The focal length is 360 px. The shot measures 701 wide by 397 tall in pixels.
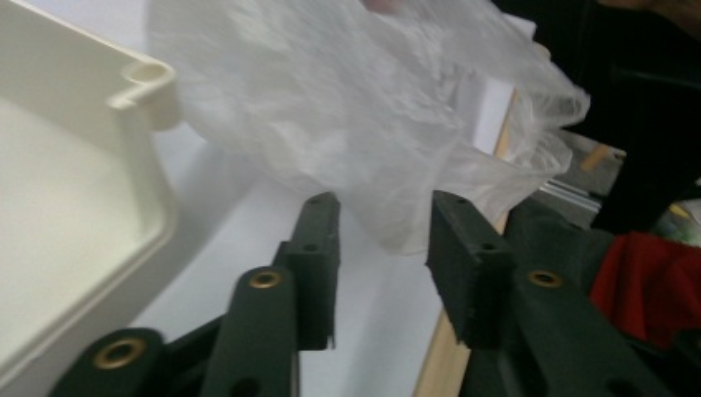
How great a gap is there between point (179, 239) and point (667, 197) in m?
0.555

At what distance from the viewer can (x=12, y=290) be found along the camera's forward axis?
16.4 cm

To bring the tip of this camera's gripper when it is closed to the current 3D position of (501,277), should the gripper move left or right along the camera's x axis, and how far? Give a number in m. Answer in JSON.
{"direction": "right", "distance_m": 0.022}

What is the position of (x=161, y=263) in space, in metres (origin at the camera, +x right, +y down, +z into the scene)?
(-0.098, 0.033, 0.184)

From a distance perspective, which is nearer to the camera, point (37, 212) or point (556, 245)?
point (37, 212)

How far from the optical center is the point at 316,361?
16.6 centimetres

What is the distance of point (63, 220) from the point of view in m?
0.190

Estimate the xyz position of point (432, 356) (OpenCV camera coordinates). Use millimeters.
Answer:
(43, 82, 187)

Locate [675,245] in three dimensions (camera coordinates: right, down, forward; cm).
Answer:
(30.1, 4.3, 33.0)

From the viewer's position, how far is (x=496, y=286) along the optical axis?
0.075m

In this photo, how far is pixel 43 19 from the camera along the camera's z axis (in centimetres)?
17.1

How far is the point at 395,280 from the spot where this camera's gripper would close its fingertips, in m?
0.098

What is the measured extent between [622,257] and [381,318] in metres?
0.271

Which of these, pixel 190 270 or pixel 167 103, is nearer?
pixel 167 103

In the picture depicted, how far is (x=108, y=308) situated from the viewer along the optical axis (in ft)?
0.542

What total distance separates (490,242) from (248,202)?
0.168m

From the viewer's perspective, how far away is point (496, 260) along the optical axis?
7.4 cm

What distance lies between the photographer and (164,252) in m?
0.188

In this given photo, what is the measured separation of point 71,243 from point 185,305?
0.230ft

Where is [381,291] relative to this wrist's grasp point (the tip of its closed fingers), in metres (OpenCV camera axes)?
(0.007, 0.043, 0.082)

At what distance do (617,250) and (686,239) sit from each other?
1.186 meters

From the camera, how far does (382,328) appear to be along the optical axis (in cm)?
18.2

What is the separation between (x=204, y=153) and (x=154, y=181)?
0.089 m

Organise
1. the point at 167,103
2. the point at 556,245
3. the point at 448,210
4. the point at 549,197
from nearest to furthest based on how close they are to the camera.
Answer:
the point at 448,210 < the point at 167,103 < the point at 556,245 < the point at 549,197

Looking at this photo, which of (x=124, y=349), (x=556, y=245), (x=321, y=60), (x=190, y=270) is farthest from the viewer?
(x=556, y=245)

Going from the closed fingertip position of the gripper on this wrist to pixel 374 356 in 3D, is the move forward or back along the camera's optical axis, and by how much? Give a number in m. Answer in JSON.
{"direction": "forward", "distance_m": 0.059}

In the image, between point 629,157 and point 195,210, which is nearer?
point 195,210
